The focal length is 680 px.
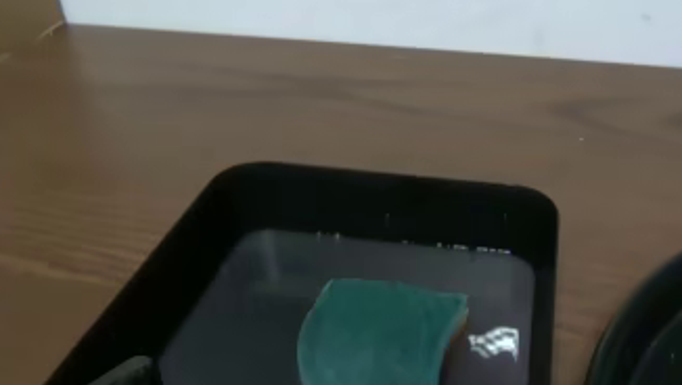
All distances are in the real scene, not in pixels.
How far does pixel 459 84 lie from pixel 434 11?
86 mm

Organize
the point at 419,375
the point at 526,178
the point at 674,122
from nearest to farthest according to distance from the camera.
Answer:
the point at 419,375 → the point at 526,178 → the point at 674,122

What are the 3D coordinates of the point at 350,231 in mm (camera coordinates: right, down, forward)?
(7, 22, 396)

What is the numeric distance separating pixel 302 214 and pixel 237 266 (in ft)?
0.15

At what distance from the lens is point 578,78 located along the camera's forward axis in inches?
21.82

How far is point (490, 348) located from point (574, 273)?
74mm

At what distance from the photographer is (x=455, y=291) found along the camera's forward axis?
1.157ft

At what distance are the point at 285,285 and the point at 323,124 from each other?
0.598 ft

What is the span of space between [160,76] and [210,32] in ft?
0.32

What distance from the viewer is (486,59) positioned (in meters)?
0.60

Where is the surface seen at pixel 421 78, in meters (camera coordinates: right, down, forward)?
(0.070, -0.098, 0.576)

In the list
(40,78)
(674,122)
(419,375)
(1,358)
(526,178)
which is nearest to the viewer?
(419,375)

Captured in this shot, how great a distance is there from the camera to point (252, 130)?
52.0 cm

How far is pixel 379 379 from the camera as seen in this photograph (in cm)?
27.5

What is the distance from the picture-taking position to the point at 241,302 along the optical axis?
362 mm

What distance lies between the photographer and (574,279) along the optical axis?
1.162 ft

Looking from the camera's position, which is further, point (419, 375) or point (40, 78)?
point (40, 78)

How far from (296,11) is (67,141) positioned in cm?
23.9

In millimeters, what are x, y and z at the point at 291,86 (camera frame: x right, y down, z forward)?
(-40, -89, 578)

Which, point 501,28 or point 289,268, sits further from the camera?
point 501,28

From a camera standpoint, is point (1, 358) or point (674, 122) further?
point (674, 122)

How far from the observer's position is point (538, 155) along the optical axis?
45.9 cm

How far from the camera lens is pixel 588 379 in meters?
0.28
